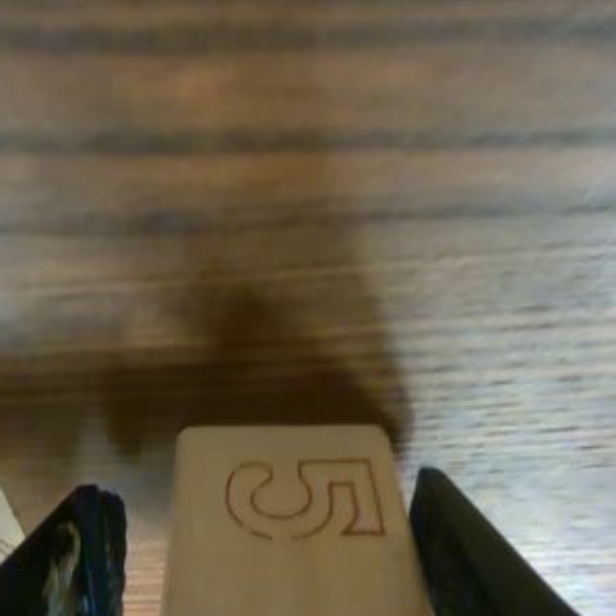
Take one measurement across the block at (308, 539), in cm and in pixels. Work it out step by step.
Actual size ≈ 2.8 cm
Opposite edges: (172, 539), (410, 539)
Size in the image = 410 − 172 = 238 px
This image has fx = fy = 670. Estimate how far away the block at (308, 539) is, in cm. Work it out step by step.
Distance = focal length × actual size ÷ size in the image = 670 × 2.8 ÷ 238 = 7.9 cm
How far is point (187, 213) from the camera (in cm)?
8.0
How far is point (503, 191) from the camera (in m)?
0.08
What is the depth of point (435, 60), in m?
0.07
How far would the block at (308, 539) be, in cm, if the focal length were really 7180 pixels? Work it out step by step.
Distance = focal length × actual size ÷ size in the image = 7180 × 2.8 ÷ 238 = 84.5 cm
